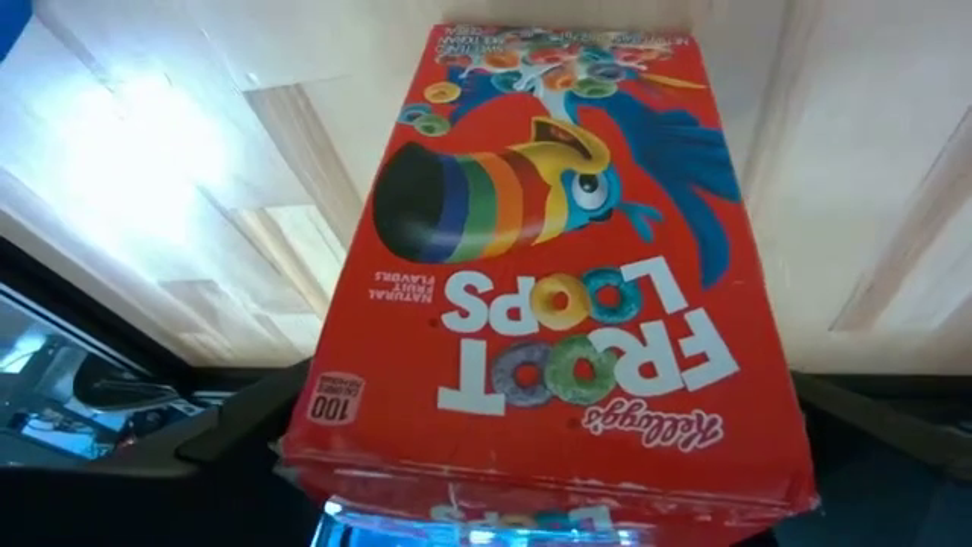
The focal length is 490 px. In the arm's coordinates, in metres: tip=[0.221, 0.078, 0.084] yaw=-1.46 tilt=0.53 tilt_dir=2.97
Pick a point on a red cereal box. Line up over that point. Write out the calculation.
Red cereal box: at (549, 371)
Where the gripper would land: (561, 147)
Gap right in the image ≈ 0.002 m
Gap up in the image ≈ 0.033 m (measured parallel to the ground, though from here the point appears below the landing spot)
Image right, in the arm's axes = (cos(yaw), sin(yaw)) = (cos(-1.46), sin(-1.46)) = (0.111, -0.994)
Image up, in the arm's axes = (-sin(yaw), cos(yaw)) = (0.994, 0.111)
Move = gap right × image right + gap up × image up = 0.002 × (0.111, -0.994) + 0.033 × (0.994, 0.111) = (0.033, 0.002) m
New position = tip + move = (0.221, 0.078) + (0.033, 0.002) = (0.254, 0.080) m
Distance to move = √(0.033² + 0.002²) = 0.033 m
Lined up before the move (within 0.02 m)? 0.033 ≥ 0.02, so no
